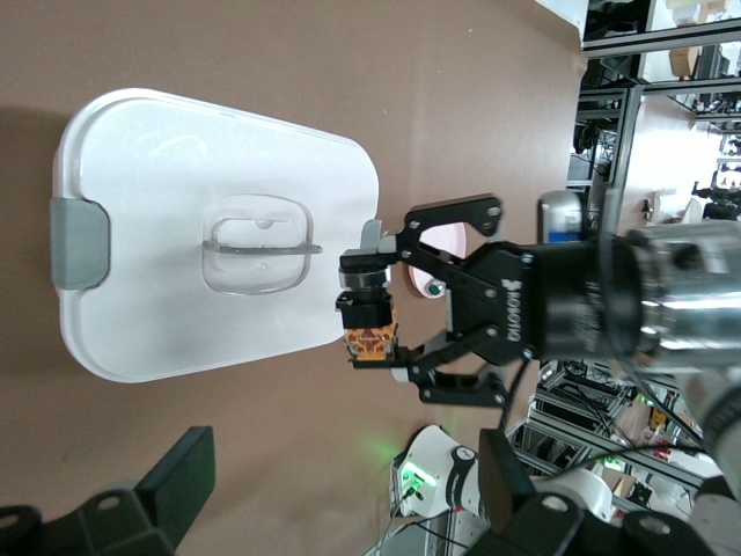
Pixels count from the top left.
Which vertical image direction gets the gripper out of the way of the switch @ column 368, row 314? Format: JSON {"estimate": "down"}
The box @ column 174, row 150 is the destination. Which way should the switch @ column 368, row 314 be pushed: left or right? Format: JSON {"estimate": "left"}
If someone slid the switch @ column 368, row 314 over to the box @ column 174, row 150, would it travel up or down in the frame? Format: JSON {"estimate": "up"}
